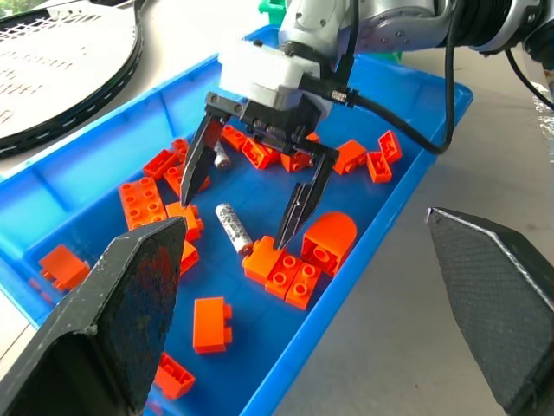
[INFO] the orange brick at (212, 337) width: 18 mm
